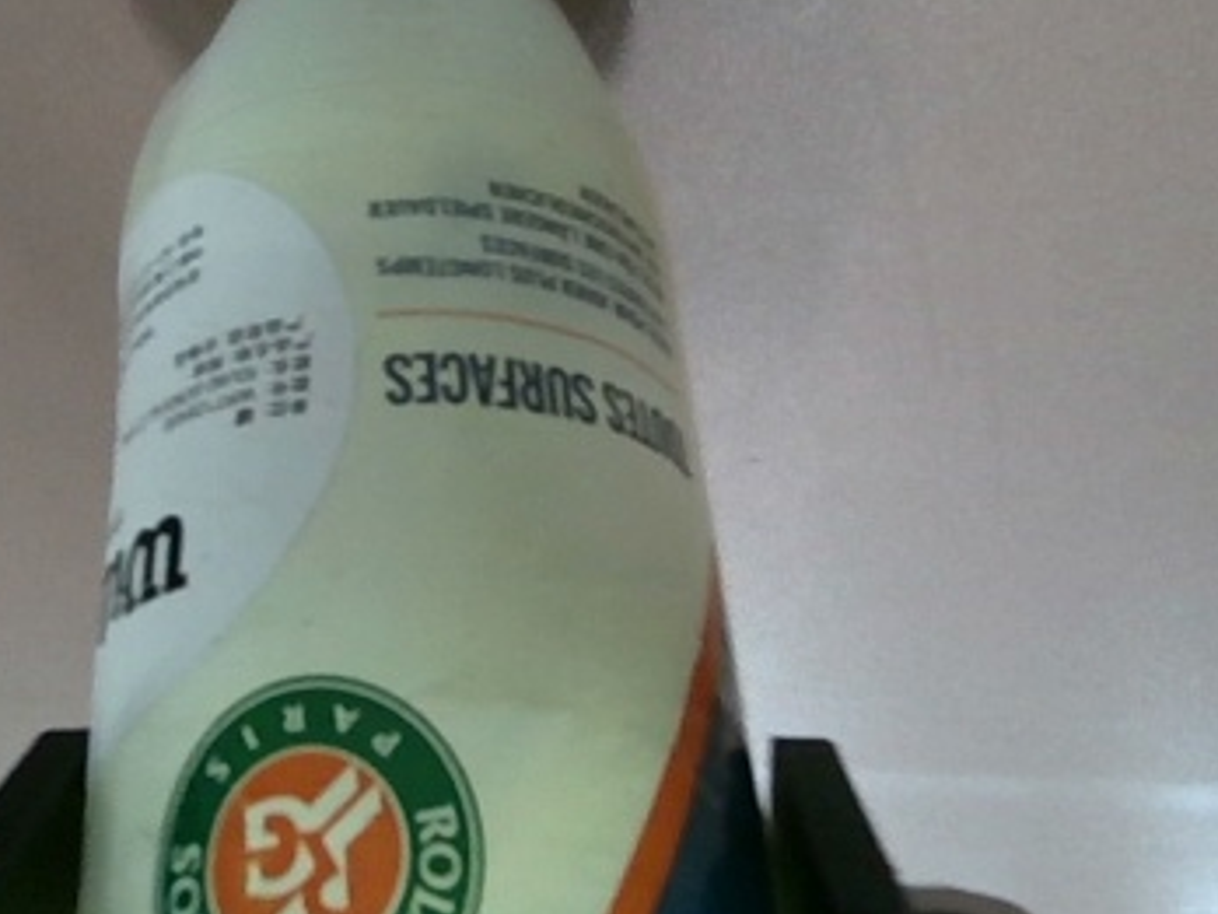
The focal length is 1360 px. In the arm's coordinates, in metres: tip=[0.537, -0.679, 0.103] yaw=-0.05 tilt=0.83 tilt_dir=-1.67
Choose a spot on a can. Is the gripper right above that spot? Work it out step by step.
Can: pixel (390, 656)
Going straight down, the gripper lands at: (490, 162)
Offset right in the image ≈ 0.000 m
Offset up in the image ≈ 0.060 m, ignoring height (the point only appears below the landing spot because of the viewpoint)
Image right, in the arm's axes = (cos(yaw), sin(yaw)) = (cos(-0.05), sin(-0.05)) = (0.999, -0.050)
Image up, in the arm's axes = (-sin(yaw), cos(yaw)) = (0.050, 0.999)
Move = offset right · image right + offset up · image up = 0.000 · (0.999, -0.050) + 0.060 · (0.050, 0.999) = (0.003, 0.060) m
Goal = tip + move = (0.537, -0.679) + (0.003, 0.060) = (0.540, -0.619) m
Length of the move = √(0.003² + 0.060²) = 0.060 m
Lined up (within 0.02 m)? 0.060 ≥ 0.02, so no
